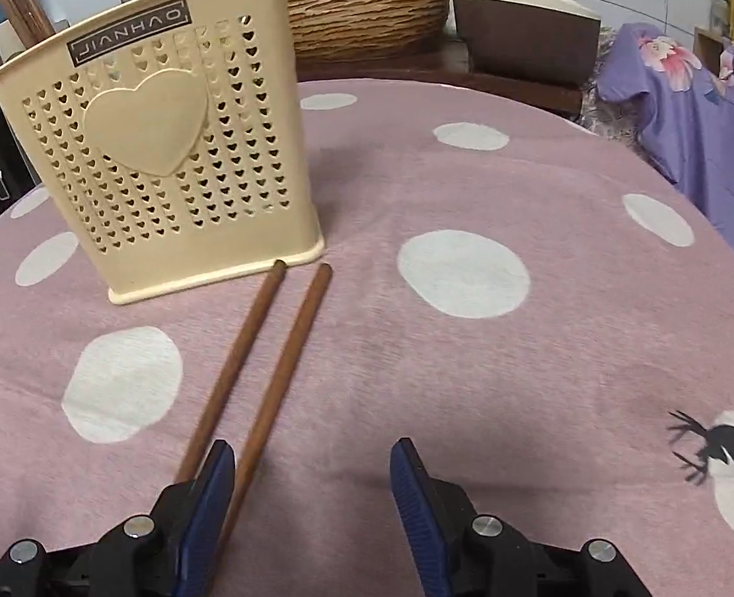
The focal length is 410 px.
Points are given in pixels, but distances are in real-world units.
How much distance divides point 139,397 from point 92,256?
0.284 ft

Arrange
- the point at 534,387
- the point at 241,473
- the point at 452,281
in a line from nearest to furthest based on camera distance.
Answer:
1. the point at 241,473
2. the point at 534,387
3. the point at 452,281

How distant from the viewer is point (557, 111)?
539 millimetres

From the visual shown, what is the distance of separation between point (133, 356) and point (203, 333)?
0.130ft

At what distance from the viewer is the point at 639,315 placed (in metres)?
0.18

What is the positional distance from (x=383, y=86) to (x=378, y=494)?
1.596 ft

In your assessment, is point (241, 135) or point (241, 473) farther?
point (241, 135)

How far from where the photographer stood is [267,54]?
14.1cm

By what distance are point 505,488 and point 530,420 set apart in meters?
0.03

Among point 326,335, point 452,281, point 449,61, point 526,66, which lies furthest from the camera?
point 449,61

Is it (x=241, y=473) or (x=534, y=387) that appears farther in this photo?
(x=534, y=387)

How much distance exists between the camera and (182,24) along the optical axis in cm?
12.0

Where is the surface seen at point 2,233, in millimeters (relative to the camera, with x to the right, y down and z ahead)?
(-400, -90, 315)

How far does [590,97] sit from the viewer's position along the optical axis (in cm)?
50.8

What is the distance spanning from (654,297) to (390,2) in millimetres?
579

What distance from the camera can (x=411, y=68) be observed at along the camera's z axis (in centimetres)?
55.3

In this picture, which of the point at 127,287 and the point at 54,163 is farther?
the point at 127,287

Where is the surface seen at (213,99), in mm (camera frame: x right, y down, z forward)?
(-61, -86, 148)

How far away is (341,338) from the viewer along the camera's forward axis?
18.0cm

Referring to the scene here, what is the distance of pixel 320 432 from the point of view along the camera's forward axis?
0.15 metres

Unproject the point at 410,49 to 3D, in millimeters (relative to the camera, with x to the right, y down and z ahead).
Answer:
(90, -438, 616)

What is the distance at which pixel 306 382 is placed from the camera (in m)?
0.16

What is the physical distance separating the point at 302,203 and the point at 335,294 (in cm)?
4.8
